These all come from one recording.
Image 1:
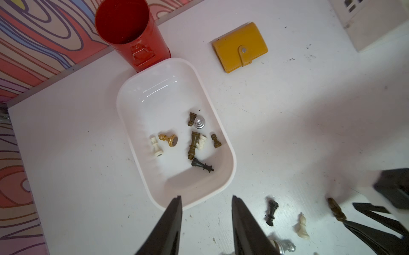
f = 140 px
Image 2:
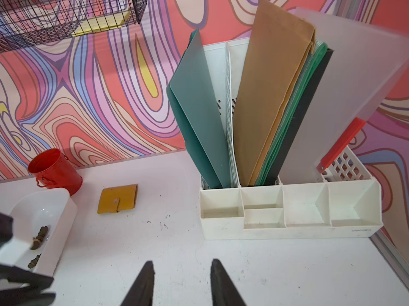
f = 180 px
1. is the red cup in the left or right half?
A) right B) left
B
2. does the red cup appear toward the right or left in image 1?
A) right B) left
B
